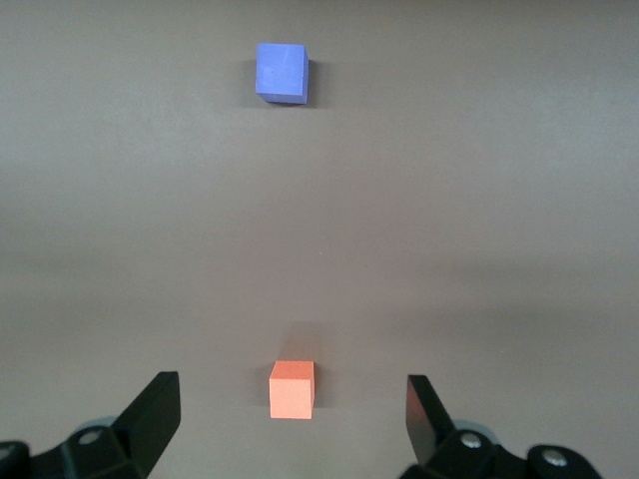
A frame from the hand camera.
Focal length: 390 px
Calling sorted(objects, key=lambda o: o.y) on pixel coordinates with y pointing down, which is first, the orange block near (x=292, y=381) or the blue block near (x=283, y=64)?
The blue block
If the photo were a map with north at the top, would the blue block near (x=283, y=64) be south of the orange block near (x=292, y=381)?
No
